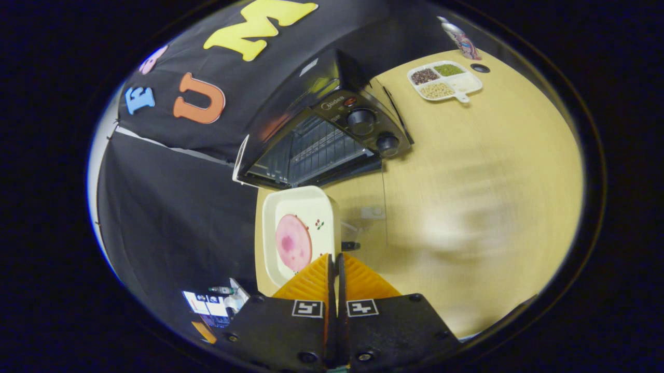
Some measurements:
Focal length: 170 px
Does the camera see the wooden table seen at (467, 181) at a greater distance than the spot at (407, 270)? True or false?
false

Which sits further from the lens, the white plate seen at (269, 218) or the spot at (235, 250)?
the spot at (235, 250)

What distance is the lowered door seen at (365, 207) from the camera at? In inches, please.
12.9 inches

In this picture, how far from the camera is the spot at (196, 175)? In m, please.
0.839 meters

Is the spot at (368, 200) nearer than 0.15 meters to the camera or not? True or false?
false

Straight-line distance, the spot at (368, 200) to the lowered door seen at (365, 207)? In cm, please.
1.7 centimeters

